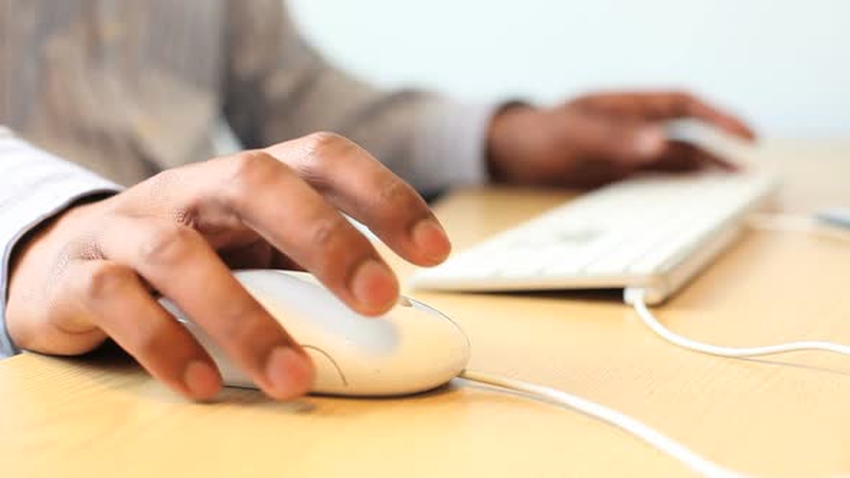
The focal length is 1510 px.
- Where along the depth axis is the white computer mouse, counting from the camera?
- 50.6 cm.
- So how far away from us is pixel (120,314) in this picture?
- 50.2 cm.
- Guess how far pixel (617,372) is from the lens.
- 53.5 cm.
